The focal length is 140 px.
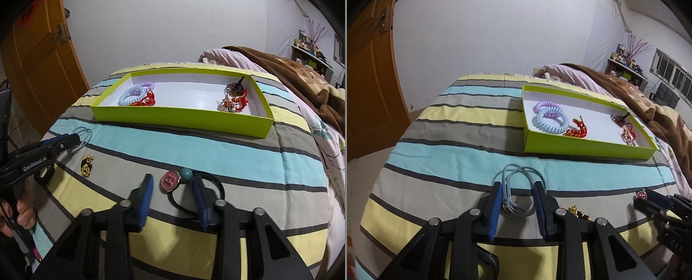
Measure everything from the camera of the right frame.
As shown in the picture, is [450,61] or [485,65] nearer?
[450,61]

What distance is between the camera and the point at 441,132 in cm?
17.7

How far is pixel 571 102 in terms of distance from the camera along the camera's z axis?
0.278 metres

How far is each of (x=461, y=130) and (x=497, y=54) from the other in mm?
1120

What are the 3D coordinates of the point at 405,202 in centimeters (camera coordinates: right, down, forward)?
(-12.2, 6.4, 9.7)

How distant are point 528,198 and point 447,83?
1187 mm

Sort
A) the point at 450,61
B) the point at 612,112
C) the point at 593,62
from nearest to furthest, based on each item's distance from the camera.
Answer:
the point at 612,112
the point at 450,61
the point at 593,62

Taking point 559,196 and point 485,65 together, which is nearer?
point 559,196

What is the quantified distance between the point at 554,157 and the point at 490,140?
3.38 inches

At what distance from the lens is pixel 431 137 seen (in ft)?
0.551

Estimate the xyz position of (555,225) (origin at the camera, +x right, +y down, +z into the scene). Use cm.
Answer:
(2.1, 4.9, 6.7)

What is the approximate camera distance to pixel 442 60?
32.74 inches

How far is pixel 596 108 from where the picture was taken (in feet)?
0.938

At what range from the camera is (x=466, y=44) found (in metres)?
0.842

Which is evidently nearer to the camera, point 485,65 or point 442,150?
point 442,150

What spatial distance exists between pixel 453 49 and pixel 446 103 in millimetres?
937

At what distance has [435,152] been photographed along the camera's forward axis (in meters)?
0.151

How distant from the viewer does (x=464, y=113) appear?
0.715ft

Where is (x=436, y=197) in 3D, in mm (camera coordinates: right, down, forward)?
(-84, 56, 112)

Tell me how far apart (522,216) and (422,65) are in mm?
1196

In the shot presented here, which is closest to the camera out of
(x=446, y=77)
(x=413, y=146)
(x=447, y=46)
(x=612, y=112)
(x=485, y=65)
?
(x=413, y=146)

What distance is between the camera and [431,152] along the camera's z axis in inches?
5.92

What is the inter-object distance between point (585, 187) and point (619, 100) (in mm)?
438
